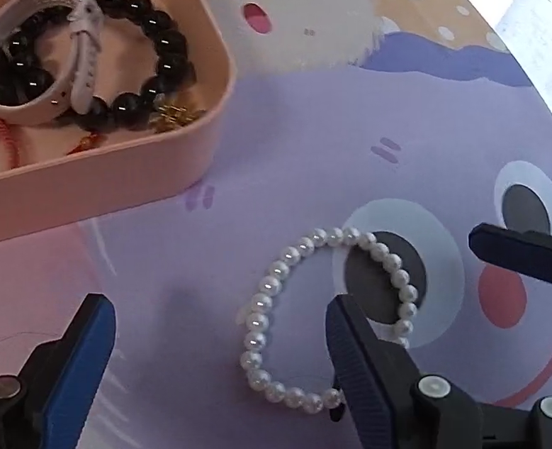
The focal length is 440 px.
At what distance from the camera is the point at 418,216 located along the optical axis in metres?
0.198

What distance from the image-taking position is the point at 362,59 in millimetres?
230

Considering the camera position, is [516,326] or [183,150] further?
[516,326]

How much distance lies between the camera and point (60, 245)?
0.155 m

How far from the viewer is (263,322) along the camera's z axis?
161 mm

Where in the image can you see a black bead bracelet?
[134,70]

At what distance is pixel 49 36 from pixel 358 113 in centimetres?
16.4

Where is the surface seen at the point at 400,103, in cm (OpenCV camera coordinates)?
(6.8, -6.4, 22.3)

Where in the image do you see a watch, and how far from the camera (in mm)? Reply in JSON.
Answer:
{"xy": [49, 63], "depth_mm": 179}

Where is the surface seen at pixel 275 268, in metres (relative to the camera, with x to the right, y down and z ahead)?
(0.000, 0.017, 0.170)

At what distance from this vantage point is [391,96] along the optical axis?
0.224 metres

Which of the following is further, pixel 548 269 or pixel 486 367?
pixel 486 367

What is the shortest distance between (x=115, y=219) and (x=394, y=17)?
21.4 centimetres

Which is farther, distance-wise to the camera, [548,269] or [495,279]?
[495,279]

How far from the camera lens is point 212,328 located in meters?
0.159

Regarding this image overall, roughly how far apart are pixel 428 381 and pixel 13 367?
0.138 m

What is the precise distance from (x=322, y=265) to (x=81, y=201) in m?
0.098

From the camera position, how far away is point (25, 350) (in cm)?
13.7

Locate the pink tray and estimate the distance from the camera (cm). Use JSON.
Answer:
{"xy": [21, 205], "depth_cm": 13.1}

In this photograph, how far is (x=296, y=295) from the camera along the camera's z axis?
0.559 feet
